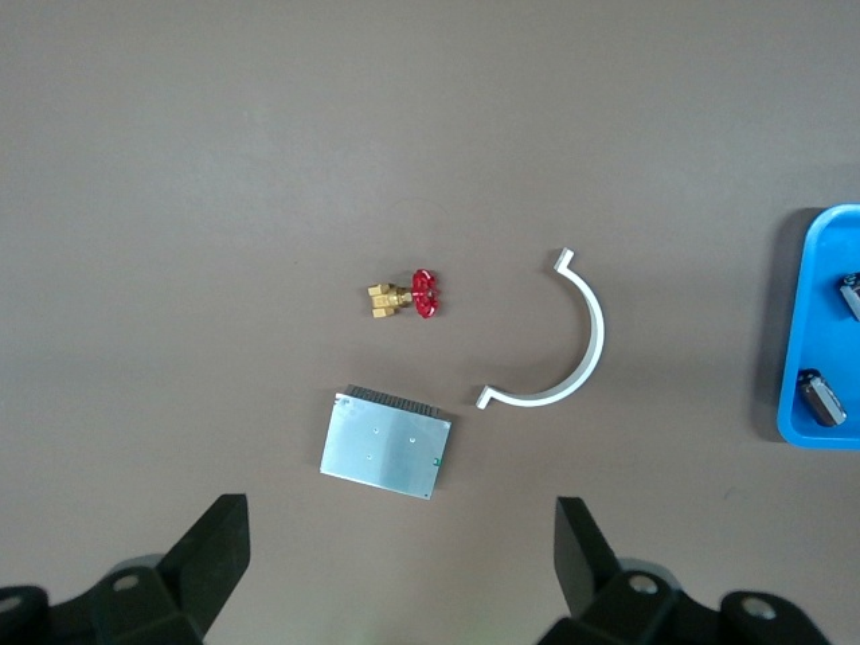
right of the claw: the white curved strip? True or false?
Answer: True
Give the depth of the red valve relative to the camera. Give it in cm. Reply in plain English.
Answer: The depth is 54.3 cm.
In the wrist camera image, what side-to-side and up-down translation aligns the tool tip with the red valve, in cm? Reply in plain English.
Answer: 0.0 cm to the right and 5.9 cm up in the gripper frame.
What is the forward (approach-axis) distance from the jaw tips to the white curved strip, in cm? Reply in plain English.
Answer: Still 40.6 cm.
